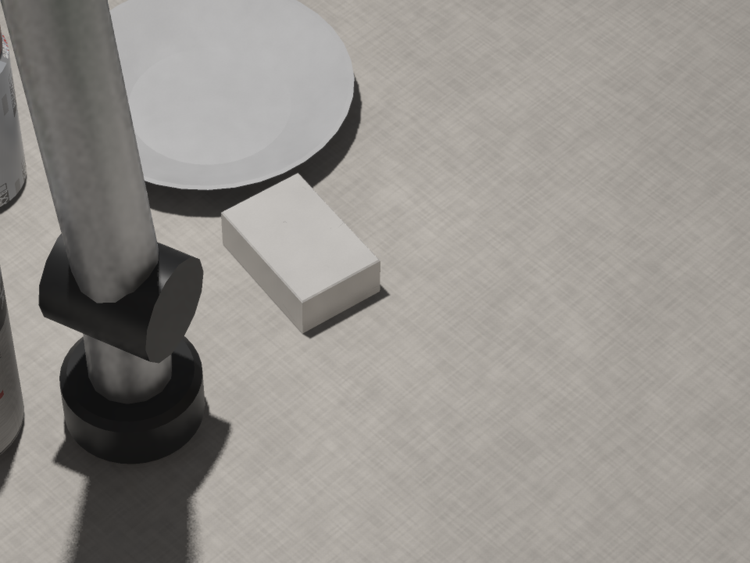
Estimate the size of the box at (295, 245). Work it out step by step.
Actual size ≈ 8.3 cm
Opposite edges: (252, 196), (350, 306)
Apparent size = √((350 - 252)² + (306 - 196)²) = 147 px
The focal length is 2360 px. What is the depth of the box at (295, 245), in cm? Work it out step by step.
Distance = focal length × actual size / apparent size = 2360 × 8.3 / 147 = 133.3 cm
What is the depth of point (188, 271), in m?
1.15
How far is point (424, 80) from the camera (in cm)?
139.5
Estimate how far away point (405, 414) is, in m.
1.24
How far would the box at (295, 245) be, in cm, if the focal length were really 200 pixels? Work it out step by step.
Distance = focal length × actual size / apparent size = 200 × 8.3 / 147 = 11.3 cm
